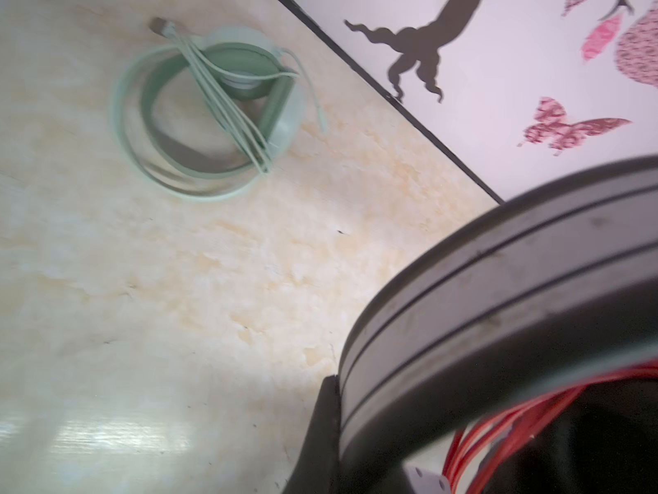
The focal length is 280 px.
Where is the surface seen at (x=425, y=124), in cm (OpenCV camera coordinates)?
(23.6, -27.9, 64.9)

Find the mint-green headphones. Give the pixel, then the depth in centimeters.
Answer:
(201, 128), 37.7 centimeters

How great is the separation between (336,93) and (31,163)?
41.6cm

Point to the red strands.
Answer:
[544, 406]

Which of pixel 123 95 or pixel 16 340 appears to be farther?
pixel 123 95

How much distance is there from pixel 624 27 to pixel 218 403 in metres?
0.76

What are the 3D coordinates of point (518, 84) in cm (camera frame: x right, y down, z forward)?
(36.8, -29.4, 50.1)

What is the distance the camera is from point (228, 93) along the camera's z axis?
37.4 centimetres

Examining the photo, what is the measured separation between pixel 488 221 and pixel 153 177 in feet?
1.27

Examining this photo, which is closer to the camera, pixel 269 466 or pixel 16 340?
pixel 16 340

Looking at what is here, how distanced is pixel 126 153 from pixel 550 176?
0.90 metres

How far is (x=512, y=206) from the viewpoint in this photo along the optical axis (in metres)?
0.06

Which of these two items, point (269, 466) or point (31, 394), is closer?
point (31, 394)

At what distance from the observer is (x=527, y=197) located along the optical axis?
0.06m

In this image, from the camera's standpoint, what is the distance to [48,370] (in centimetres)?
29.8

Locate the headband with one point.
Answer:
(544, 256)

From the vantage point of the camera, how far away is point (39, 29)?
302mm

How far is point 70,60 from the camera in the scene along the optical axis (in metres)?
0.31

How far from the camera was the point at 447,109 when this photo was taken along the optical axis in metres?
0.60

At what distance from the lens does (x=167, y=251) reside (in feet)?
1.16
